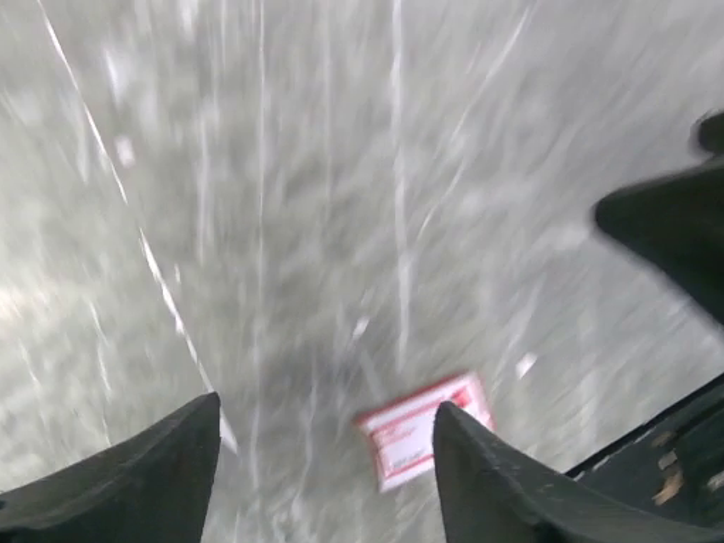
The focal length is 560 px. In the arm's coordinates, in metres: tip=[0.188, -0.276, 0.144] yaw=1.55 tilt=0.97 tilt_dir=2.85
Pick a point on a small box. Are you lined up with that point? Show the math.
Small box: at (398, 428)
Going straight down, the gripper lands at: (241, 387)
Offset right in the image ≈ 0.084 m
Offset up in the image ≈ -0.022 m
Image right, in the arm's axes = (cos(yaw), sin(yaw)) = (cos(1.55), sin(1.55)) = (0.021, 1.000)
Image up, in the arm's axes = (-sin(yaw), cos(yaw)) = (-1.000, 0.021)
Move = offset right × image right + offset up × image up = 0.084 × (0.021, 1.000) + (-0.022) × (-1.000, 0.021) = (0.024, 0.084) m
Goal = tip + move = (0.188, -0.276) + (0.024, 0.084) = (0.212, -0.192) m
Length of the move = √(0.024² + 0.084²) = 0.087 m
Lined up (within 0.02 m)? 0.087 ≥ 0.02, so no
